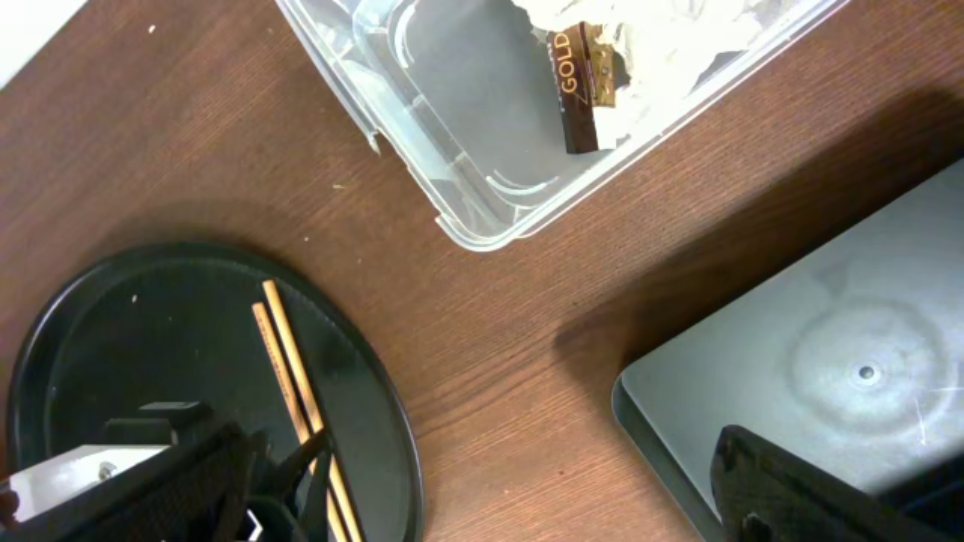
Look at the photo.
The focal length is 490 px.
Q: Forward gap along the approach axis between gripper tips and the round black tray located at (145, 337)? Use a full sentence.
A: The fingertips would draw level with the round black tray located at (145, 337) after a forward move of 10.1 inches.
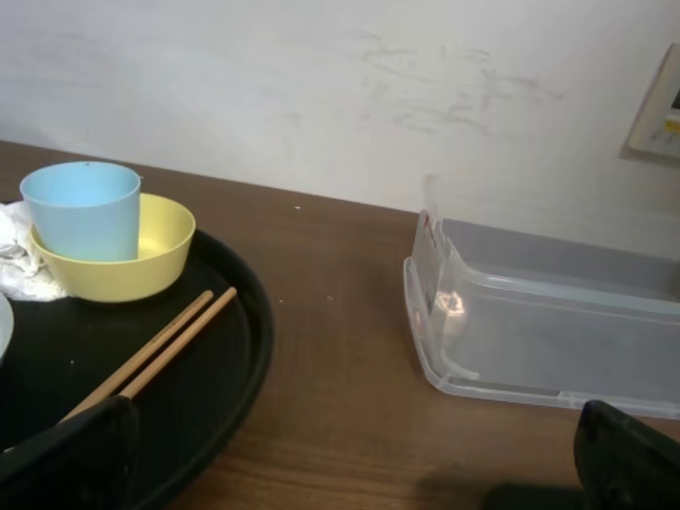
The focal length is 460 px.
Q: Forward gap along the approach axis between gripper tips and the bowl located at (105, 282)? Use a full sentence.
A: The fingertips would draw level with the bowl located at (105, 282) after a forward move of 8.8 inches.
